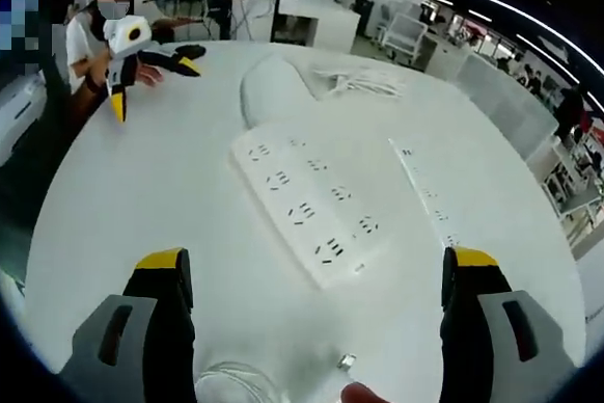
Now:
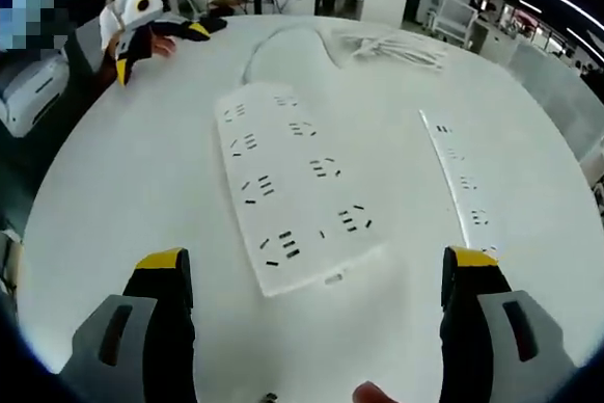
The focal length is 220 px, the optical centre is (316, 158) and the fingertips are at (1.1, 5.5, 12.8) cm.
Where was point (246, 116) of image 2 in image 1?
[271, 156]
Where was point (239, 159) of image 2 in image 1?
[276, 192]
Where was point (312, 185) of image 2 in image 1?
[337, 207]
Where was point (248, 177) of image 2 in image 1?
[289, 205]
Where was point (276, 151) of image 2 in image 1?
[304, 184]
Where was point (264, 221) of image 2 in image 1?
[313, 235]
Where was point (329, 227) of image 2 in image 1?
[356, 231]
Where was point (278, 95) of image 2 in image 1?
[289, 136]
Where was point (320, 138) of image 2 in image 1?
[332, 171]
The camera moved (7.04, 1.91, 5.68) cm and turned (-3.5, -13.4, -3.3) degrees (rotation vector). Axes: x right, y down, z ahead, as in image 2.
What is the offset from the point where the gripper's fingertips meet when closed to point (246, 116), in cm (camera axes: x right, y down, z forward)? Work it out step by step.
Same point in image 1: (271, 156)
Lens distortion: small
Corrected for the turn = (271, 156) rotated by (3.5, 13.4, 3.3) degrees = (324, 142)
Shift in x = 324 - 246 = 78 px
Pixels from centre = 324 - 316 = 8 px
Depth = (focal length * move right - pixels from centre * move ahead) / shift = (220 * 7.04 - 8 * 5.68) / 78 = (1548.8 - 45.44) / 78 = 1503.36 / 78 = 19.3 cm
Right of the camera: about -6.4 cm
Down from the camera: about -3.8 cm
From the fingertips = (right, down, depth) - fingertips = (-6.4, -3.8, 19.3) - (1.1, 5.5, 12.8) = (-7.5, -9.3, 6.5) cm
Between the fingers? no
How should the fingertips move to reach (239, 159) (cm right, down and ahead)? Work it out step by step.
Same point in image 1: (276, 192)
Lens distortion: small
Corrected for the turn = (276, 192) rotated by (3.5, 13.4, 3.3) degrees = (327, 177)
Shift in x = 327 - 239 = 88 px
Pixels from centre = 327 - 316 = 11 px
Depth = (focal length * move right - pixels from centre * move ahead) / shift = (220 * 7.04 - 11 * 5.68) / 88 = (1548.8 - 62.48) / 88 = 1486.32 / 88 = 16.9 cm
Right of the camera: about -6.2 cm
Down from the camera: about 0.1 cm
From the fingertips = (right, down, depth) - fingertips = (-6.2, 0.1, 16.9) - (1.1, 5.5, 12.8) = (-7.3, -5.4, 4.1) cm
Between the fingers? no
